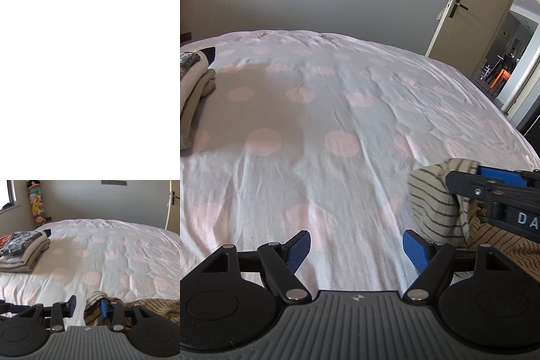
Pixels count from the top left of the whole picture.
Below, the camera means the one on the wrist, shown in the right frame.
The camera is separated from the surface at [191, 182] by 25.8 cm.
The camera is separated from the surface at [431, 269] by 7.5 cm.
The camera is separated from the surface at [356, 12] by 134.6 cm.
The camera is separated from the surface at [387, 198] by 34.7 cm.
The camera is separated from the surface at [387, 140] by 44.3 cm.
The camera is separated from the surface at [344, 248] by 27.7 cm.
